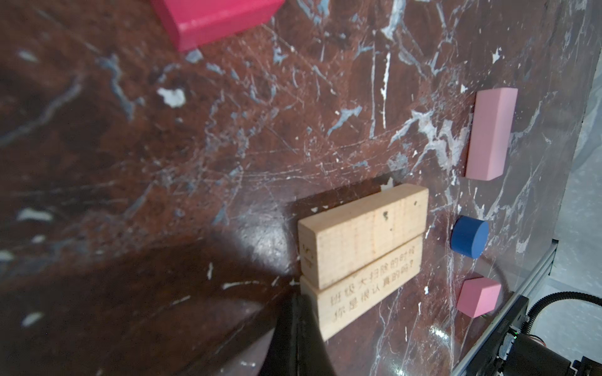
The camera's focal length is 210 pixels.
nearer item, pixel 138,212 vs pixel 410,319	Pixel 138,212.
farther from camera (pixel 319,290 vs pixel 483,184)	Pixel 483,184.
depth to pixel 160,308	0.069 metres.
estimated depth of pixel 258,147	0.076 metres.
est. distance pixel 258,147 to pixel 160,308	0.060 metres.
